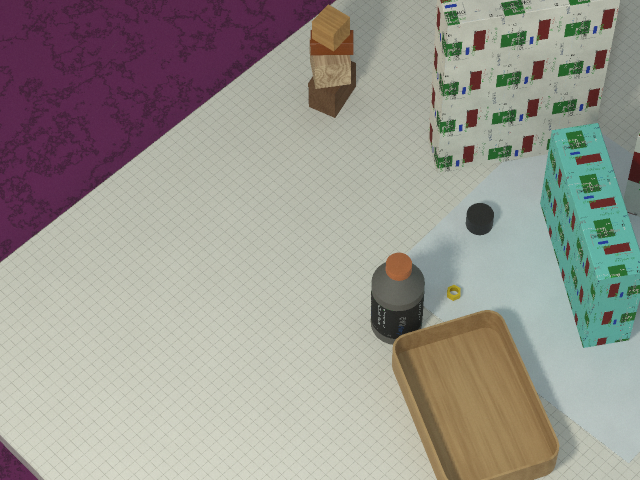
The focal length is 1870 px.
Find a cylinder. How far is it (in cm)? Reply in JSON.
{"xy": [479, 219], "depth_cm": 229.3}
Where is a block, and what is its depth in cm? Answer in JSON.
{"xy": [331, 27], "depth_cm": 228.8}
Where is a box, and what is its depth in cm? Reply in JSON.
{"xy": [591, 235], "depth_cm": 211.7}
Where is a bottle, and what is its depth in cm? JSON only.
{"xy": [396, 298], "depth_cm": 214.3}
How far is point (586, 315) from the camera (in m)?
2.173
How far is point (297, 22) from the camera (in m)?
3.293
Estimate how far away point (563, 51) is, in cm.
219.0
